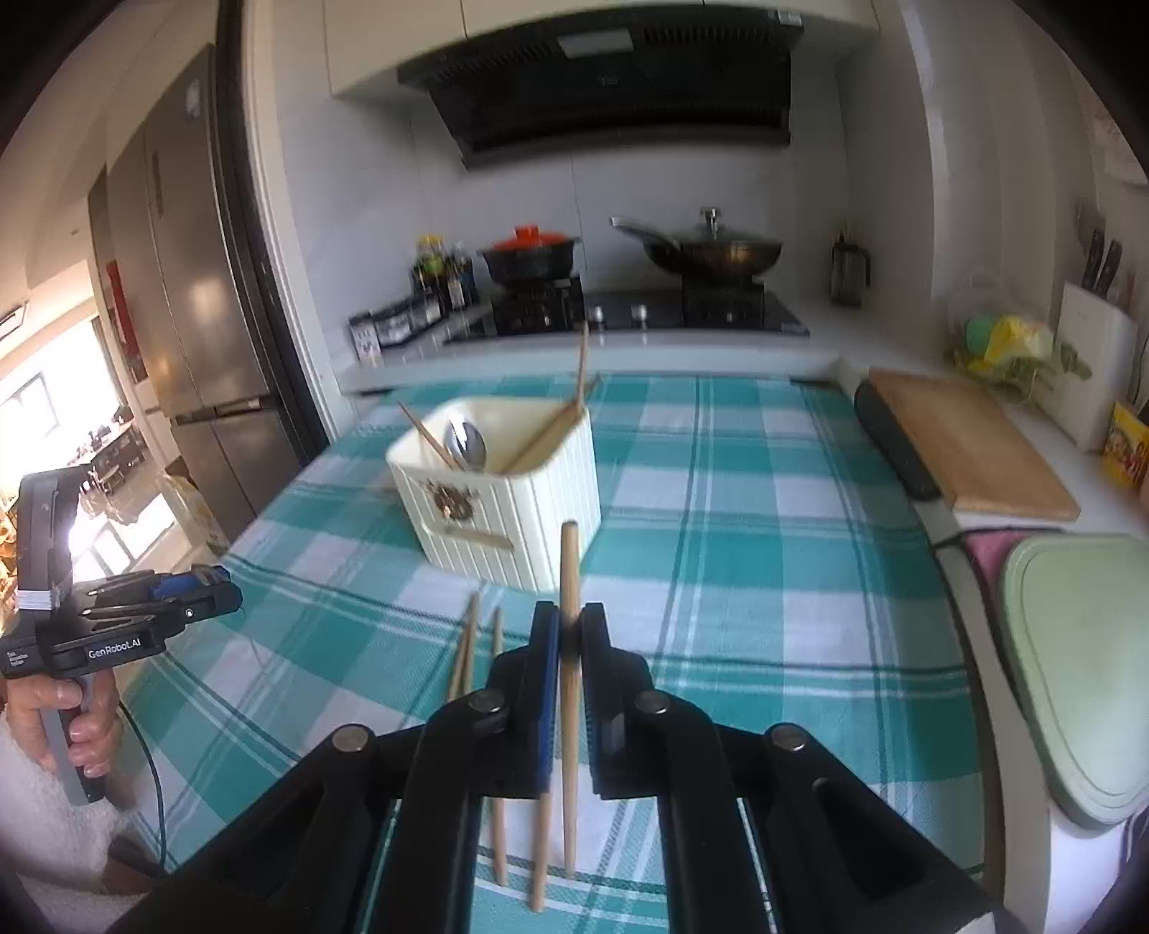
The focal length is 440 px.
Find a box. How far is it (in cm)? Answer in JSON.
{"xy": [492, 526], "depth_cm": 35.1}
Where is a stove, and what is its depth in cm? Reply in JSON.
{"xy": [548, 306], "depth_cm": 95.2}
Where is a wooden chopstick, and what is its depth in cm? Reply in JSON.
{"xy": [496, 636], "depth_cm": 35.0}
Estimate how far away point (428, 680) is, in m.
0.323
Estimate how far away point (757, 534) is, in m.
0.403
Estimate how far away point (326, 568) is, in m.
0.446
